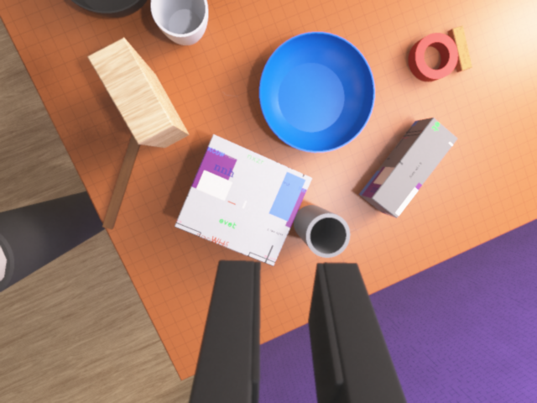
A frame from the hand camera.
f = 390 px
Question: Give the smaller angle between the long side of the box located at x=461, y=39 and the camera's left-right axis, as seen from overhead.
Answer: Roughly 73°

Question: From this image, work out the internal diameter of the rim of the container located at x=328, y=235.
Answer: Roughly 3.9 centimetres

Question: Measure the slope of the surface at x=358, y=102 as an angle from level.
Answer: Roughly 46°

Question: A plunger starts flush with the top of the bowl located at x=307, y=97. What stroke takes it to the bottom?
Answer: Roughly 3.4 centimetres

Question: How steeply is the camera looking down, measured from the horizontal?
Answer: Roughly 81°

